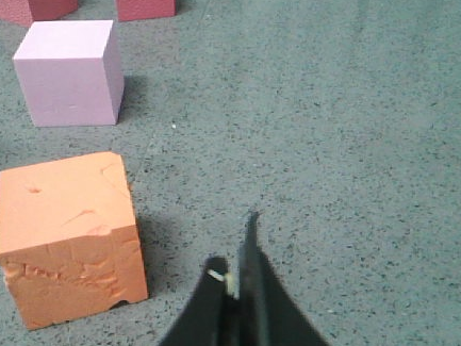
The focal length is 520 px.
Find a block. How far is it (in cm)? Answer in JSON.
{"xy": [66, 235], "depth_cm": 24.0}
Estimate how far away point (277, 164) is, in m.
0.370
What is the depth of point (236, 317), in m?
0.097
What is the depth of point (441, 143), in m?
0.387
